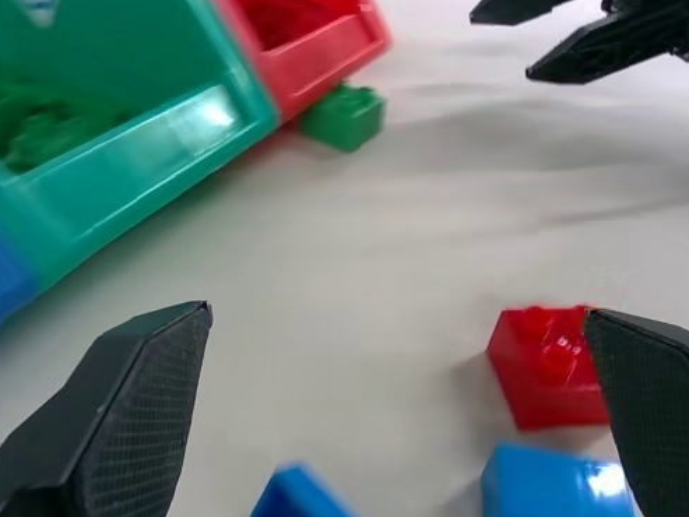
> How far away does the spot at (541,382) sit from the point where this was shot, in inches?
It's 5.8 in away.
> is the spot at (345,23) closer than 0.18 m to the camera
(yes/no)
No
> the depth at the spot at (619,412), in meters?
The camera is 0.088 m from the spot at (619,412).
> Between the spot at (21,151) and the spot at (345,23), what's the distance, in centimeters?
My estimate is 16.4 cm.
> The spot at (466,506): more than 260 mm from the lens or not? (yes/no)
No
